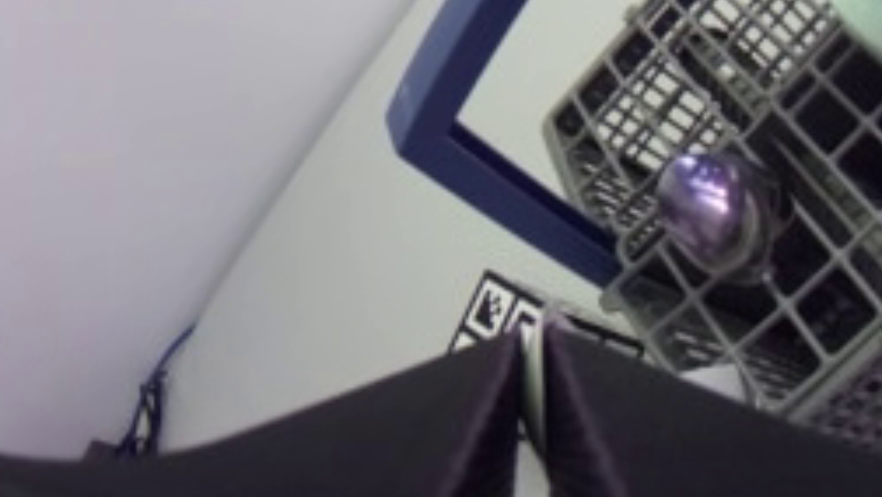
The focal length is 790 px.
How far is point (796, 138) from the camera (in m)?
0.206
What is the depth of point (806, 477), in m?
0.050
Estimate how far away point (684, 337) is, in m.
0.199
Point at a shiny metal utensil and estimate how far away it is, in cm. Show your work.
Location: (722, 201)
Endpoints: (660, 182), (776, 240)
Apparent size = √((776 − 660)² + (240 − 182)²) = 130 px
Real size ≈ 3.2 cm
Distance = focal length × real size ÷ apparent size = 790 × 3.2 ÷ 130 = 19.4 cm
